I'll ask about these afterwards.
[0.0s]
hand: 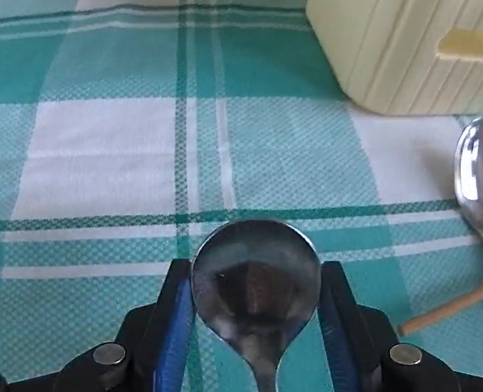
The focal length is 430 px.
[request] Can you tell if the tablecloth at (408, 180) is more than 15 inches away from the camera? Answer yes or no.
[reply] No
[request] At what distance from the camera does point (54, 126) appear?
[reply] 8.3 inches
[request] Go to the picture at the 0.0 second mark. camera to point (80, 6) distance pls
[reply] 10.8 inches
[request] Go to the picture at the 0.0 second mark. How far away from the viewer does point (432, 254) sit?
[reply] 7.7 inches
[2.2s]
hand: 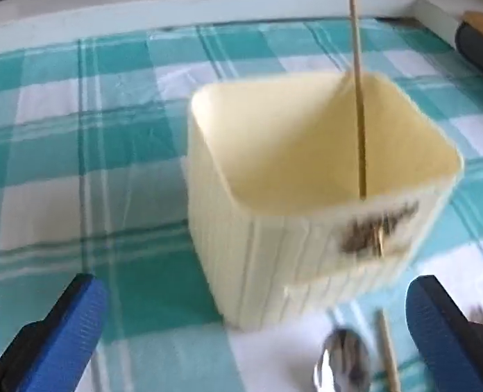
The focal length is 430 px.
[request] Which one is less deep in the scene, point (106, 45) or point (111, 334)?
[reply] Point (111, 334)
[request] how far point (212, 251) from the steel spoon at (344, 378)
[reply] 4.9 inches
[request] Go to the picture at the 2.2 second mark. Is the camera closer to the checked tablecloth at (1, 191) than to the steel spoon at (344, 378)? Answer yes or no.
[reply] No
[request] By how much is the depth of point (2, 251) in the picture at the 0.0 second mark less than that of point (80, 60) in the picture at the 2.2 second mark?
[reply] 14.1 inches
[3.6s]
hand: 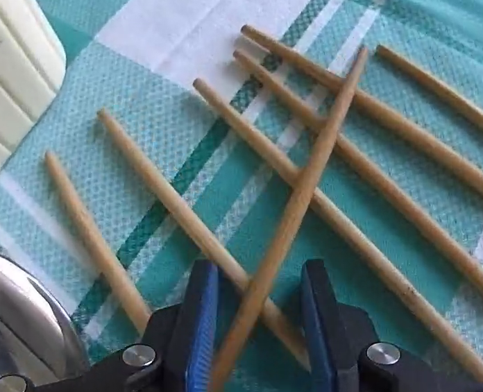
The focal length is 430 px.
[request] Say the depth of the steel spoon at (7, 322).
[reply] 4.4 inches
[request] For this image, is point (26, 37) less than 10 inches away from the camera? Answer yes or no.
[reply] Yes
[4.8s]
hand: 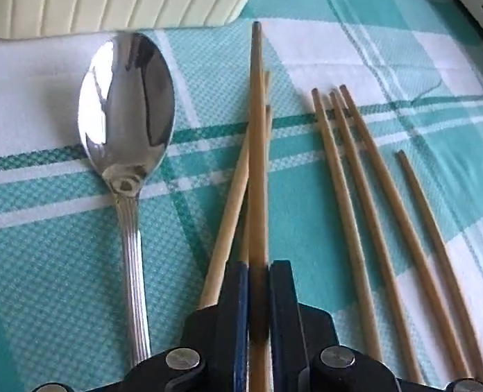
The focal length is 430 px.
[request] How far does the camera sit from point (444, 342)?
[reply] 7.9 inches
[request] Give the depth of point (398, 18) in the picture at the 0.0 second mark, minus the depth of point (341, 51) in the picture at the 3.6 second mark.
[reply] 1.2 inches
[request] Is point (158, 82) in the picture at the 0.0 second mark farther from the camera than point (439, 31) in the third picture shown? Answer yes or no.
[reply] Yes
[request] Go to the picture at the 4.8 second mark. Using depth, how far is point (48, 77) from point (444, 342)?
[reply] 9.2 inches
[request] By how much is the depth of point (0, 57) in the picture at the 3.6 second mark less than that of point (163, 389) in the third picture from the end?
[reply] 5.5 inches
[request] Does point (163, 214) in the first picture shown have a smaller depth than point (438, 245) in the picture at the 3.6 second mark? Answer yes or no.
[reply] No
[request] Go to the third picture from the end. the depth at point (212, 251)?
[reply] 11.3 inches
